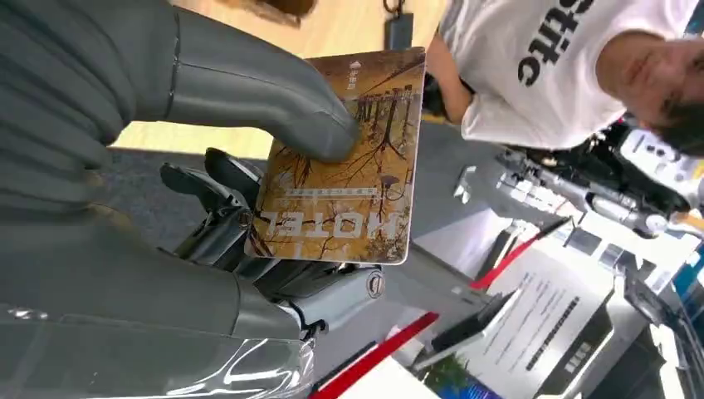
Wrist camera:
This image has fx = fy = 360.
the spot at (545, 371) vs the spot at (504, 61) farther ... The spot at (545, 371)
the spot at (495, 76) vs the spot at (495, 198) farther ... The spot at (495, 198)
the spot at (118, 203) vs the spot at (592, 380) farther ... The spot at (592, 380)
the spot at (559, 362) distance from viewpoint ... 6.10 m
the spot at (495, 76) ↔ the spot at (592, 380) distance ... 6.94 m
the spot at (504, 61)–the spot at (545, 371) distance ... 6.94 m
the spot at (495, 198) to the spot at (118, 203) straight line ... 3.08 m
